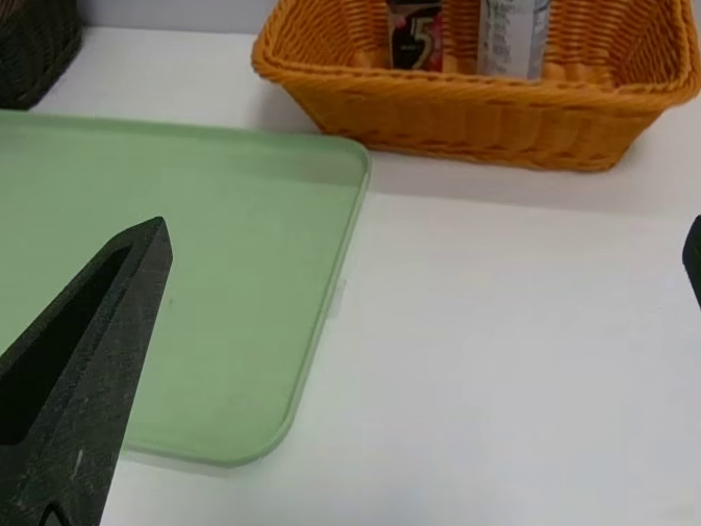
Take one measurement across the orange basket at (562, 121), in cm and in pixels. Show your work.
Actual size ~ 28.9 cm
Edge pixels: (253, 52), (700, 66)
Size in pixels = sqrt((700 - 253)**2 + (66 - 52)**2) = 447 px
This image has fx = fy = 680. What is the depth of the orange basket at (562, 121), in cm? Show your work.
Distance from the camera = focal length * actual size / size in pixels = 680 * 28.9 / 447 = 44.0 cm
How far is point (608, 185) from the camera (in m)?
0.48
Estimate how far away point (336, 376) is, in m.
0.39
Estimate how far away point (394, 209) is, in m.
0.47
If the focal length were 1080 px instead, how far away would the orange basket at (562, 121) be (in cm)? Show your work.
Distance from the camera = focal length * actual size / size in pixels = 1080 * 28.9 / 447 = 69.8 cm
